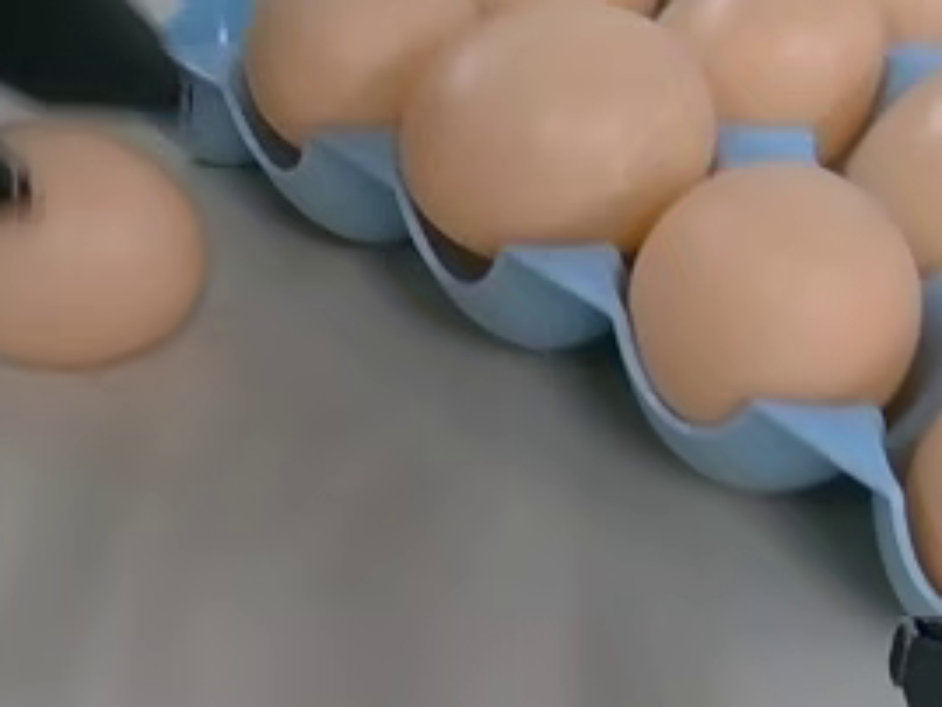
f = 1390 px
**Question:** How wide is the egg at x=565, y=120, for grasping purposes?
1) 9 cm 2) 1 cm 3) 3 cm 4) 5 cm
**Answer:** 4)

